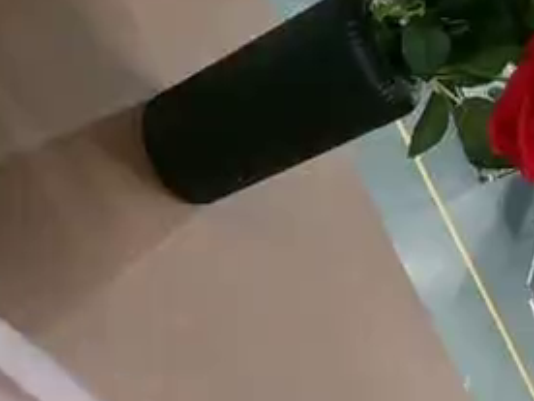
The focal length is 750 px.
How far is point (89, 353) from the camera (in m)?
0.455
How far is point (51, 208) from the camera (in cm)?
47.1
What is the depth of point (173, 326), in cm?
52.2
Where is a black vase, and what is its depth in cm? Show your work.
Location: (310, 88)
Opposite edges: (240, 50), (302, 162)
Span in pixels = √((302 − 240)² + (162 − 50)²) = 128 px
Actual span ≈ 8.9 cm
Depth = focal length × actual span ÷ span in pixels = 750 × 8.9 ÷ 128 = 52.1 cm
